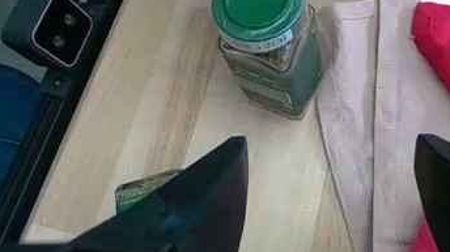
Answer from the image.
Which way should I jog the tool to line it up with the green-lidded jar at (262, 12), left or right?
left
Along the gripper frame's vertical axis, how far is the green-lidded jar at (262, 12) from where the gripper points?
up 18mm
What is the forward (approach-axis) distance from the jaw tips to the green-lidded jar at (262, 12)?
~102mm
